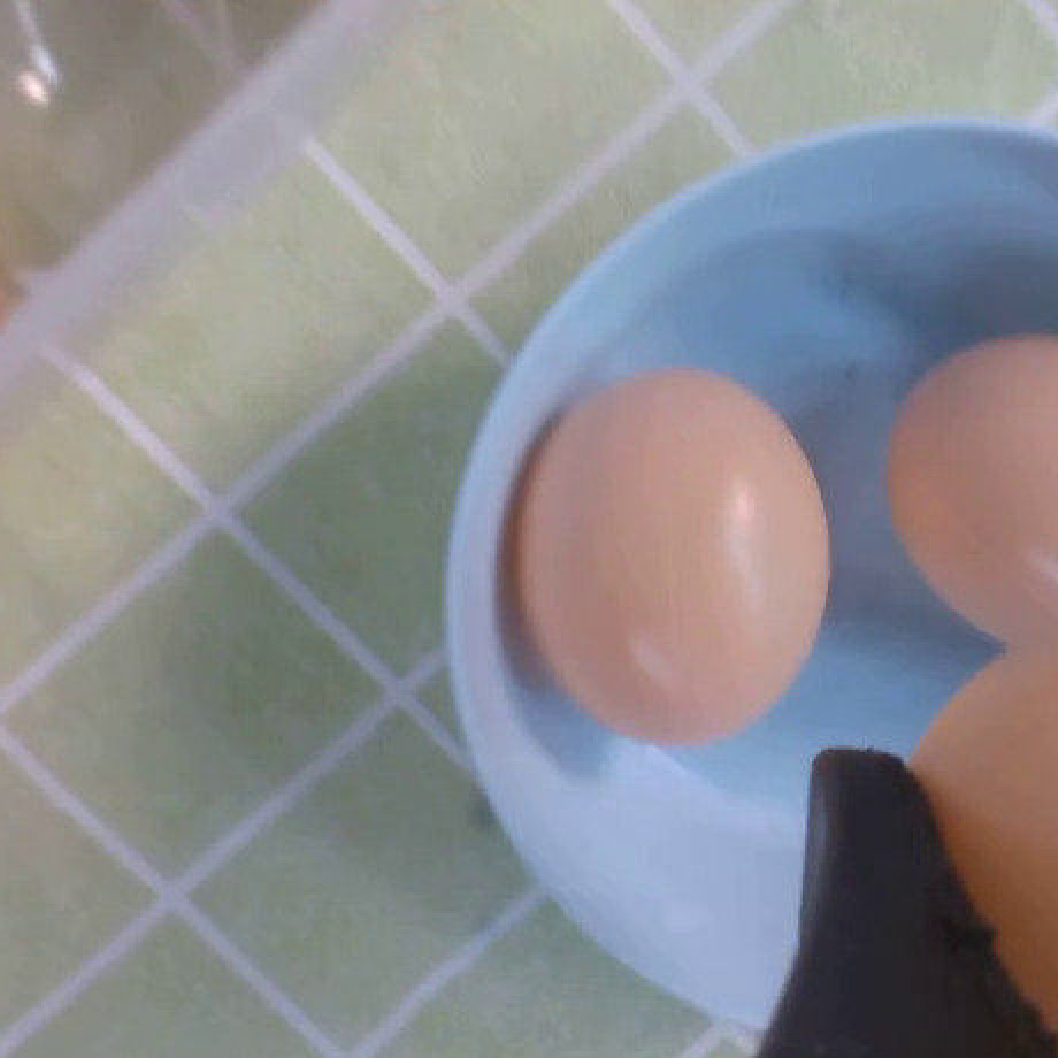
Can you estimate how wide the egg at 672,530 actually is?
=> Roughly 1.6 inches
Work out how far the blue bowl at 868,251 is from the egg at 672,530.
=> Roughly 2.2 inches
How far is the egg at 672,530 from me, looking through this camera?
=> Roughly 6.9 inches
